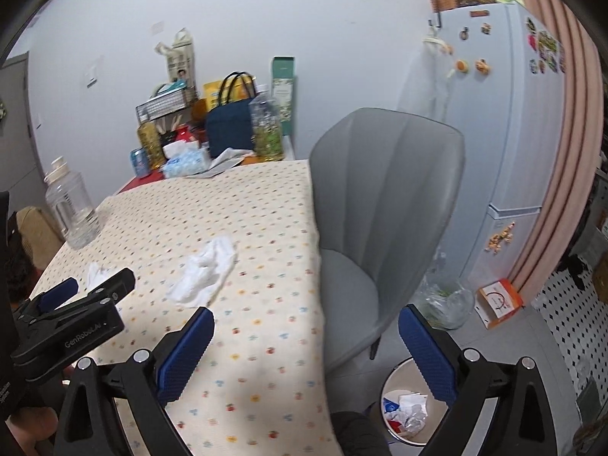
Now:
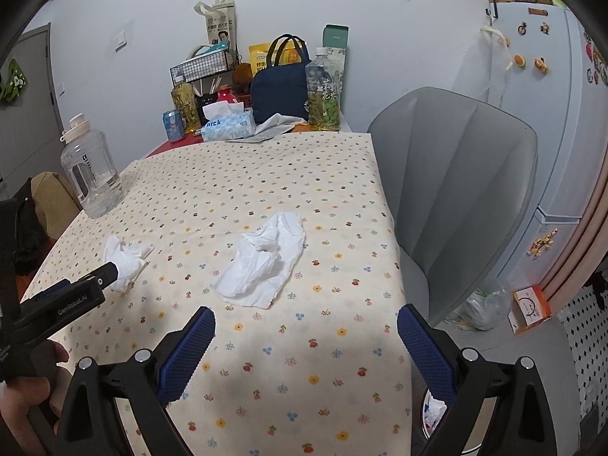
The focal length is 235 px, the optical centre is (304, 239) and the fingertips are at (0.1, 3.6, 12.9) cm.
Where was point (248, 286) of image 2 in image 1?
[190, 293]
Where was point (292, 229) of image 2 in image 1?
[226, 249]
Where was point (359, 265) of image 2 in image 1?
[276, 273]
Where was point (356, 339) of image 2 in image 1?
[268, 328]
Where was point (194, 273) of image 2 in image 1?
[156, 288]
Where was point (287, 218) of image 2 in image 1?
[223, 241]
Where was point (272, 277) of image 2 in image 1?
[209, 285]
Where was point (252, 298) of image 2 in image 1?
[195, 302]
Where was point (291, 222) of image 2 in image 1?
[225, 244]
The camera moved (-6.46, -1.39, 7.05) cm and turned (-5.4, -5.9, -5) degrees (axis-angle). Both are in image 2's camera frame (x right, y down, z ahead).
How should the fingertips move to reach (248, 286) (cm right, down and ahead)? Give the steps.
In image 1: (190, 293)
Lens distortion: too large to triangulate
Depth ≈ 20.5 cm
Right of the camera ≈ -5.1 cm
Down from the camera ≈ 4.3 cm
From the fingertips = (right, down, depth) - fingertips = (-5.1, 4.3, 20.5) - (0.1, 3.6, 12.9) = (-5.2, 0.7, 7.6) cm
If I closed now, would that point be between the fingertips? no
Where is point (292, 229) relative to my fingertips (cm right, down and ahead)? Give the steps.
In image 1: (226, 249)
Lens distortion: too large to triangulate
Depth ≈ 26.0 cm
Right of the camera = (x - centre x) * depth / focal length = (292 - 304) * 26.0 / 235 = -1.3 cm
Down from the camera = (y - centre y) * depth / focal length = (229 - 239) * 26.0 / 235 = -1.1 cm
From the fingertips = (right, down, depth) - fingertips = (-1.3, -1.1, 26.0) - (0.1, 3.6, 12.9) = (-1.4, -4.7, 13.1) cm
If I closed now, would that point be between the fingertips? no
